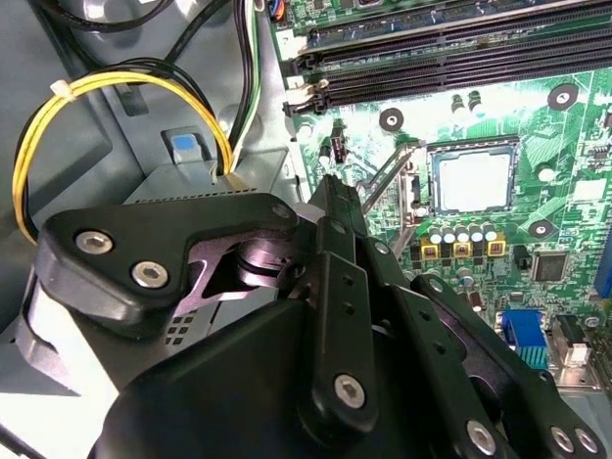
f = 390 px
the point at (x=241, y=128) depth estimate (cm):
19.6
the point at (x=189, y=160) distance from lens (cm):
23.6
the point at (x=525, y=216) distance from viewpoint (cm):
21.2
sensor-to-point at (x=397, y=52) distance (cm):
17.0
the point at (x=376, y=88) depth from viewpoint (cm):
17.9
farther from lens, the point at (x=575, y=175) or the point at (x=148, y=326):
point at (x=575, y=175)
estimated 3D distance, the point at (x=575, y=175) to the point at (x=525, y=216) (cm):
3.2
